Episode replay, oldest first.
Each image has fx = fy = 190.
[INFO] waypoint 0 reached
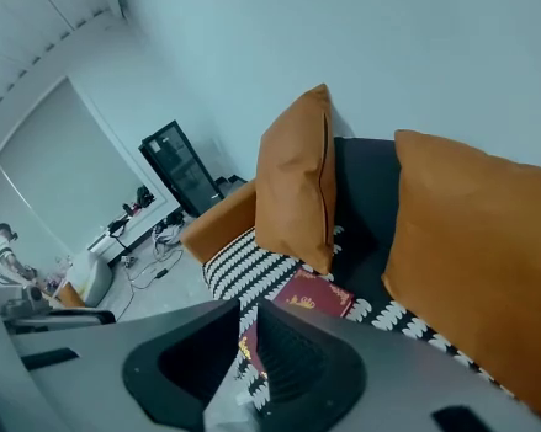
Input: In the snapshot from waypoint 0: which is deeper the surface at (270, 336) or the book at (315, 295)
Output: The book at (315, 295).
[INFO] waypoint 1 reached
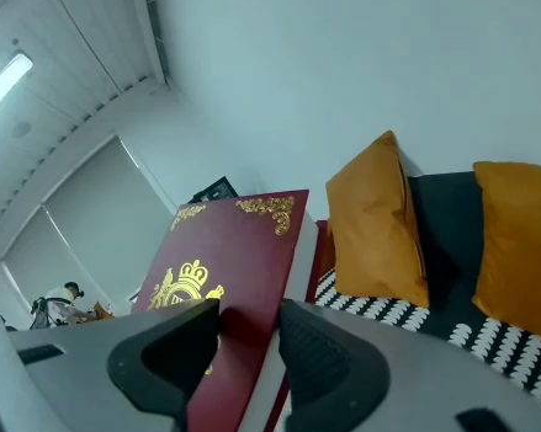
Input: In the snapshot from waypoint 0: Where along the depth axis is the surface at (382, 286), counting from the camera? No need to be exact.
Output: 445mm.
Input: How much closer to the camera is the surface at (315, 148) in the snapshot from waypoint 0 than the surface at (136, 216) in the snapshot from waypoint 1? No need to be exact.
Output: 1701mm.
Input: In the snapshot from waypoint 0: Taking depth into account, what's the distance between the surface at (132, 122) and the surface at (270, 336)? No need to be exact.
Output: 2607mm.
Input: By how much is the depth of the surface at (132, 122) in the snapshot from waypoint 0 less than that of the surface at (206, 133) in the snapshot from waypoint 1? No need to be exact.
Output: 533mm.
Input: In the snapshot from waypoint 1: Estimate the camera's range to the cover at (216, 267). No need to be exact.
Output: 119mm.
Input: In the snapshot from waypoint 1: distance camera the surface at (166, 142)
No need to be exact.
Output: 2133mm.
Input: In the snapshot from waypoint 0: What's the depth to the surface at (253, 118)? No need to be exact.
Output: 936mm.
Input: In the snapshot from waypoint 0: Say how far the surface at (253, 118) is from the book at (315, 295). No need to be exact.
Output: 901mm.
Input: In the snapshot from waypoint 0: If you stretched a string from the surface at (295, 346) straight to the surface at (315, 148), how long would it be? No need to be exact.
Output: 488mm.
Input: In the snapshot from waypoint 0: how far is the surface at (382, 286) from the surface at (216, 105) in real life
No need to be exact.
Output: 1457mm.
